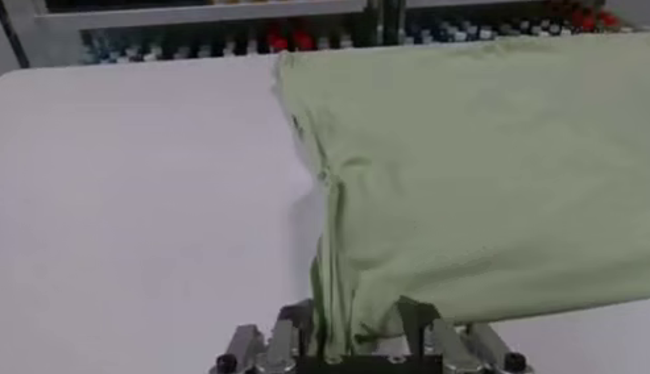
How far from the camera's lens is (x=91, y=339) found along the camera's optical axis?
0.714 ft

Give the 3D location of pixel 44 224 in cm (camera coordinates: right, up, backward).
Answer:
(-18.6, -2.5, -28.8)

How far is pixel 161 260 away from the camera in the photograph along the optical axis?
0.848 feet

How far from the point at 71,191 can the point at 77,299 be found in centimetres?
10.7

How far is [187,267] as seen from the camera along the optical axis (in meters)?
0.253

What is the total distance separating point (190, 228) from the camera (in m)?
0.280

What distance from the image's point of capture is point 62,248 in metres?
0.269

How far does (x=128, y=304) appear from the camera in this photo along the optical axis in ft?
0.764

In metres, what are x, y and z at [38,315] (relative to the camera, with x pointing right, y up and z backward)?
(-0.154, -0.069, -0.230)

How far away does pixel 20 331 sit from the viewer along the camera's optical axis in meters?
0.222

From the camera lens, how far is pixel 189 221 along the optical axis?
285 millimetres

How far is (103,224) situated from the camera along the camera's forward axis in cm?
28.6

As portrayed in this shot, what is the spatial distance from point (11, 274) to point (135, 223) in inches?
2.89

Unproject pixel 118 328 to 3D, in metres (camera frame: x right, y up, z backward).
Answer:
(-0.107, -0.074, -0.222)
